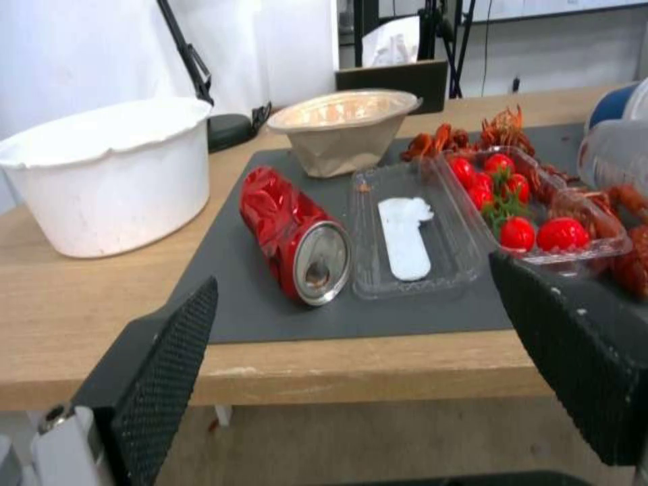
From the viewpoint of this photo, the spot at <550, 410> is 1.03 metres away.
The spot at <550, 410> and the spot at <235, 387> are 1.17 metres apart.
Straight-line distance, the spot at <296, 302> to the spot at <534, 330>: 0.20 metres.
